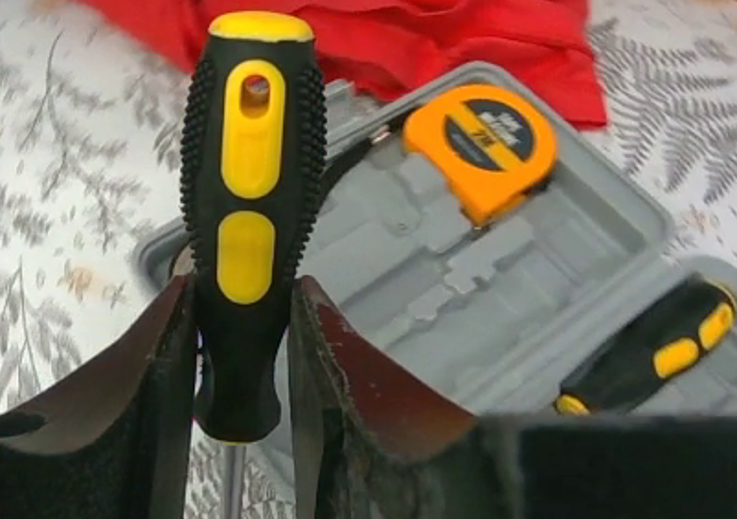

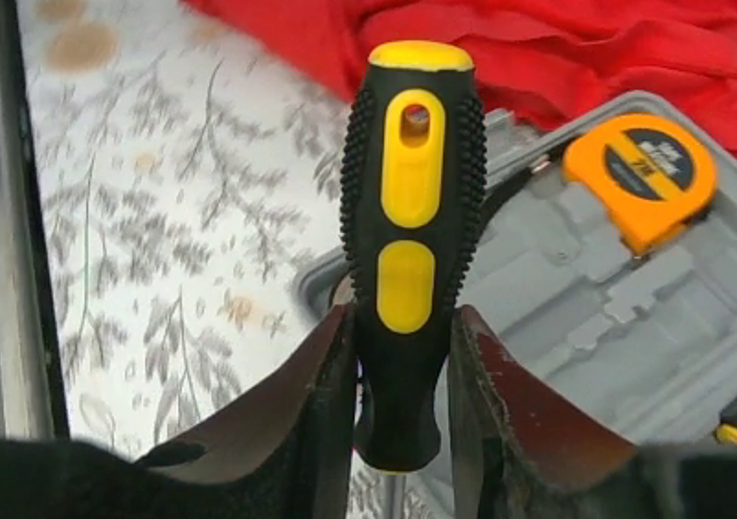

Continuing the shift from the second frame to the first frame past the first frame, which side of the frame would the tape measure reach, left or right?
left
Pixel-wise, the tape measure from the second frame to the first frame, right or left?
left
